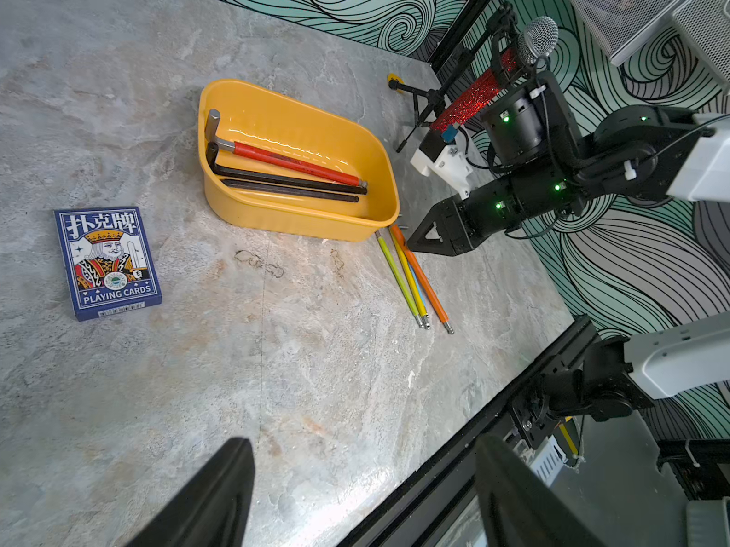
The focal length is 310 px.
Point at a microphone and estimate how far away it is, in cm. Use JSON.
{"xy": [536, 42], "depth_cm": 42.1}
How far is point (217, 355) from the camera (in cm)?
29.4
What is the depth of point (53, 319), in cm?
24.6
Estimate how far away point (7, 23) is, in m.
0.32
